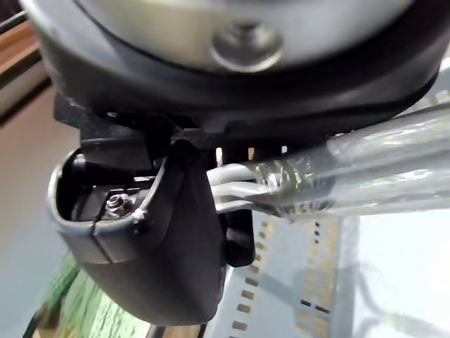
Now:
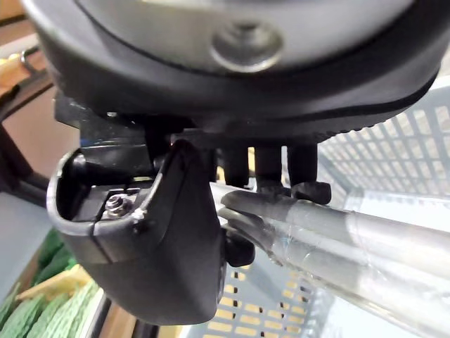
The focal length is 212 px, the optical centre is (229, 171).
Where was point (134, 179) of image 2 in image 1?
moved
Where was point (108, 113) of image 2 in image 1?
on the gripper
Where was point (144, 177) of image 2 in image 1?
moved
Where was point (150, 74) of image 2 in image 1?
moved
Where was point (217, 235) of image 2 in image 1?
on the gripper
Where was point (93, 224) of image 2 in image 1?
on the gripper
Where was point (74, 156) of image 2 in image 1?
on the gripper
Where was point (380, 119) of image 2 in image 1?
on the gripper
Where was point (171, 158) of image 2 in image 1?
on the gripper
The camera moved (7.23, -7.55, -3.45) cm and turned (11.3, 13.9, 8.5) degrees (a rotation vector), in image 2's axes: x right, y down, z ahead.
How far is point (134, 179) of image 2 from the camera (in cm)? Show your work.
In image 1: it moved, so can't triangulate
Depth by eye ≈ 6.4 cm
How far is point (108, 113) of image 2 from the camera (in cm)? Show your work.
In image 1: it moves with the camera, so can't triangulate
Depth by eye ≈ 6.0 cm
